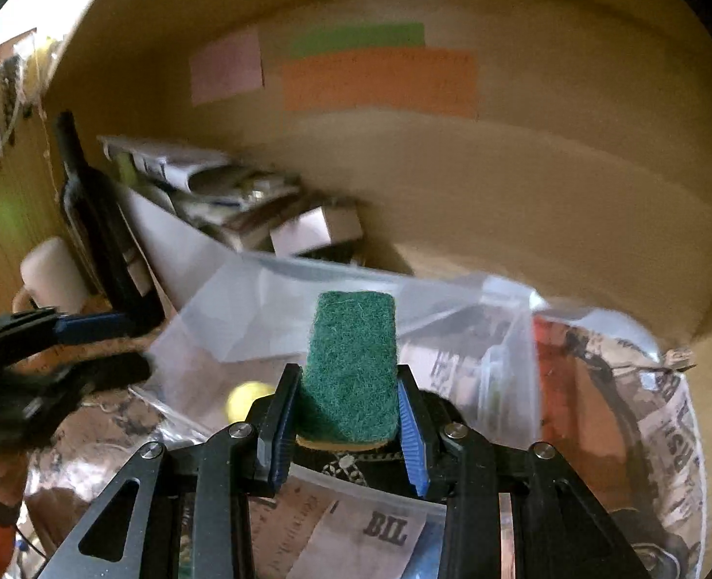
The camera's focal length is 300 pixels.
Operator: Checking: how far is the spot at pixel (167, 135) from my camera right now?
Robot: About 0.390 m.
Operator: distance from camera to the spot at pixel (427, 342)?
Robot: About 0.273 m.
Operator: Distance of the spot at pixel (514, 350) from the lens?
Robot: About 0.206 m.
